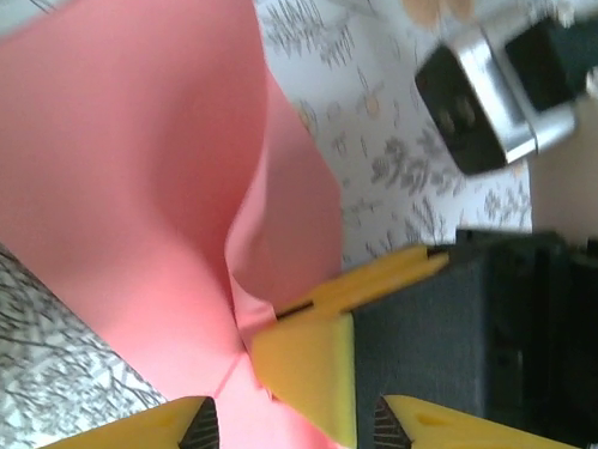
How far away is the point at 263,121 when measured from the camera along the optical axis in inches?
6.00

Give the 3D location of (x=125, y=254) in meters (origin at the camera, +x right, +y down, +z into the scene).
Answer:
(-0.045, 0.008, 0.120)

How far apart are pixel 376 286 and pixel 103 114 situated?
0.279 feet

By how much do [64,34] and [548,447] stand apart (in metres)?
0.128

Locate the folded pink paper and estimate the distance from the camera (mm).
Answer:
(138, 162), 124 mm

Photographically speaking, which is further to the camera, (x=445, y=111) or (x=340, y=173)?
(x=340, y=173)

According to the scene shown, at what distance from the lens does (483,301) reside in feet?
0.374

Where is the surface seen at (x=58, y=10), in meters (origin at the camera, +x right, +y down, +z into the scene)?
(-0.057, -0.051, 0.110)

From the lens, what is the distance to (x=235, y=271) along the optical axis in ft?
0.480

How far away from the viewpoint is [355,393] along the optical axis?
11.6cm

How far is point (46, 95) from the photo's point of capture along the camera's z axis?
10.8 cm

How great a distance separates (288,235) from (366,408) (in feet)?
0.219

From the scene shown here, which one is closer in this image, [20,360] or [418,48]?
[20,360]

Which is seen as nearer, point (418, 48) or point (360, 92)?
point (360, 92)

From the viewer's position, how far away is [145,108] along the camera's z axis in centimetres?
12.5

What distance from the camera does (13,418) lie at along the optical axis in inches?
3.96

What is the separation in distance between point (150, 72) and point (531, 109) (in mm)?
102

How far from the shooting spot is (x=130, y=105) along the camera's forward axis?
0.122 meters
